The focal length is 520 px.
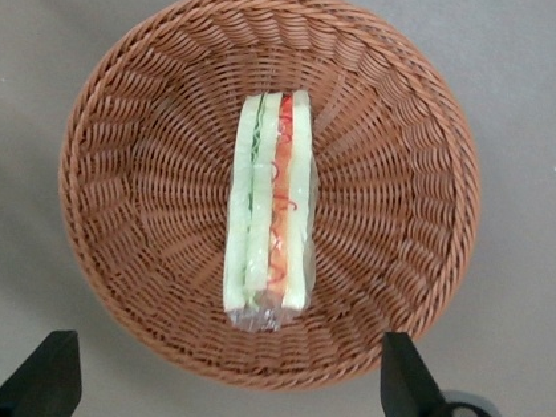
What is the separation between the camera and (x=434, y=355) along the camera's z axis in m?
0.439

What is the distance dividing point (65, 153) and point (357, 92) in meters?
0.212

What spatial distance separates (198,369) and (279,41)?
254mm

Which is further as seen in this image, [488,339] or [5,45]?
[488,339]

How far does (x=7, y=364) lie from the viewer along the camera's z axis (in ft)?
1.614

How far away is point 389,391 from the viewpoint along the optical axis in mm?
139

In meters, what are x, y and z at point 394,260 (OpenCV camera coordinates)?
(0.090, 0.040, 0.400)

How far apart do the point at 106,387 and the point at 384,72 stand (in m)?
0.376

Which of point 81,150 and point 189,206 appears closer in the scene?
point 81,150

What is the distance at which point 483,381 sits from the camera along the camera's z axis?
442 millimetres

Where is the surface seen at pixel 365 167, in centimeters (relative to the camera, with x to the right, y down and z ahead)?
(6.4, -3.0, 37.7)

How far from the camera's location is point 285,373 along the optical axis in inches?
15.68

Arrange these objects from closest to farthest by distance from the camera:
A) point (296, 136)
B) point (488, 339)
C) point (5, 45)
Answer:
point (296, 136) < point (5, 45) < point (488, 339)

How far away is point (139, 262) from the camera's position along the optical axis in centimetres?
41.6

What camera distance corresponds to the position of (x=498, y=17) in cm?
34.9

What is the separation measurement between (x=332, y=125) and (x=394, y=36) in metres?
0.083

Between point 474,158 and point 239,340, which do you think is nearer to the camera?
point 474,158

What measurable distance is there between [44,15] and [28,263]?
0.213 metres

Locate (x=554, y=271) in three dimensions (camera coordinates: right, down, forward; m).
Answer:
(0.214, 0.049, 0.404)

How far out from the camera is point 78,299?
460 millimetres

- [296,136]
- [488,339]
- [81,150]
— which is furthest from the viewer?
[488,339]

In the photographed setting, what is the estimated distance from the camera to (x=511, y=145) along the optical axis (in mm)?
377

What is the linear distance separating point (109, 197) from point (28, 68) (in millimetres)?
122
